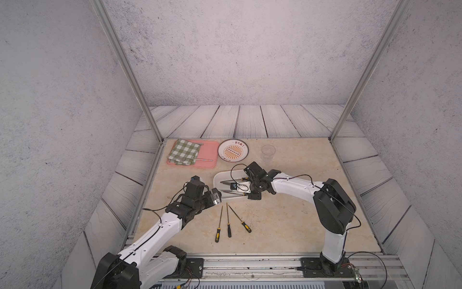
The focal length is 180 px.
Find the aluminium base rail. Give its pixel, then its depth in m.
(221, 268), 0.759 m
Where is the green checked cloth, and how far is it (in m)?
(183, 152), 1.145 m
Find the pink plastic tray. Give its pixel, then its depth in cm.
(202, 153), 114.9 cm
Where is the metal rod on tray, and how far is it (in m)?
(196, 159), 1.120 m
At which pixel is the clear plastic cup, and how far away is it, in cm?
(268, 151), 110.7 cm
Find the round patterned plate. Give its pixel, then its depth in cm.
(232, 150), 116.9 cm
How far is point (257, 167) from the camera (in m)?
0.75
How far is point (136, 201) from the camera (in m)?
0.99
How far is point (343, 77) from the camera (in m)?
0.95
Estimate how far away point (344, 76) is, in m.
0.95
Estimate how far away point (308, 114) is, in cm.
113.6
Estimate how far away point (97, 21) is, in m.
0.72
